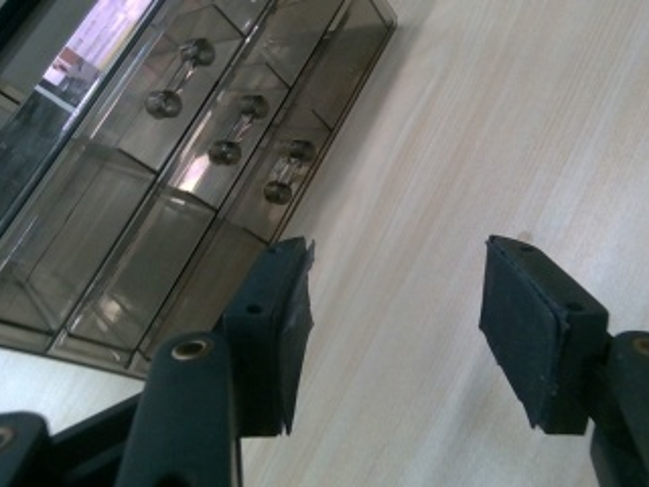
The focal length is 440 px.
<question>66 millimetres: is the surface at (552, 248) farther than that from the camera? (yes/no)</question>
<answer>Yes</answer>
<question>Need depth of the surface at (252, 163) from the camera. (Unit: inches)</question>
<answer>8.4 inches</answer>
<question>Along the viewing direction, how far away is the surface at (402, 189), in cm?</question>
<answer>20.0 centimetres</answer>
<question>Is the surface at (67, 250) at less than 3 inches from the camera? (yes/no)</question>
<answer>No</answer>
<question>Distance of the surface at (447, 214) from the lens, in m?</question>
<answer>0.181 metres</answer>
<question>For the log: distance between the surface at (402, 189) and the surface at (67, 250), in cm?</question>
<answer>13.7 centimetres</answer>
